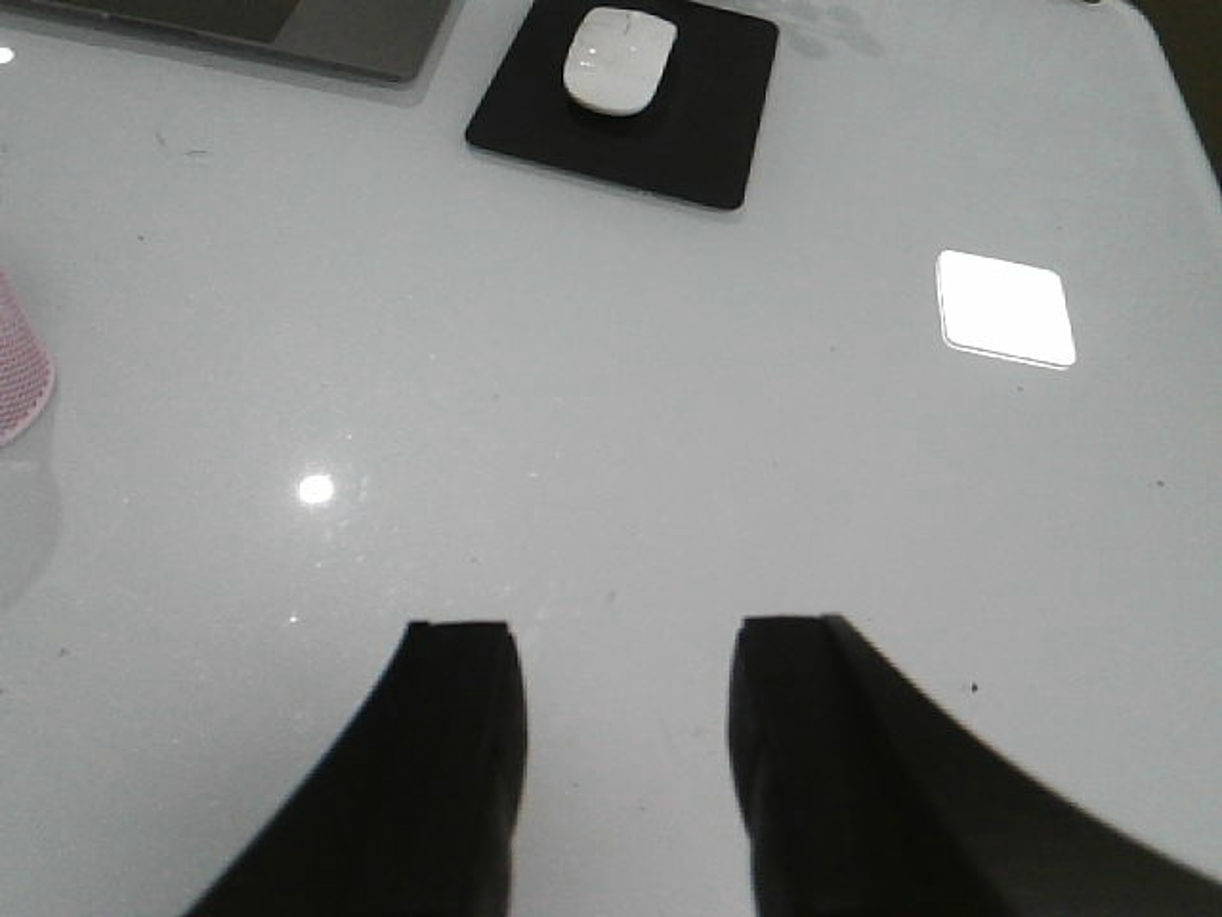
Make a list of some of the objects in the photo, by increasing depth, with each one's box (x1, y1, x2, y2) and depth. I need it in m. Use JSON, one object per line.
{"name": "white computer mouse", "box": [563, 6, 678, 117], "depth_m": 0.566}
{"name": "black mouse pad", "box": [466, 0, 777, 210], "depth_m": 0.566}

